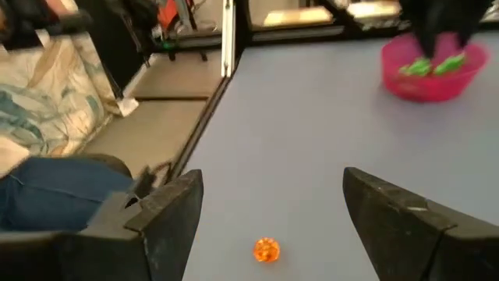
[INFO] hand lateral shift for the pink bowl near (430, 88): 21.6 centimeters right
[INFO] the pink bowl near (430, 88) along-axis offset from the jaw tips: 21.8 centimeters
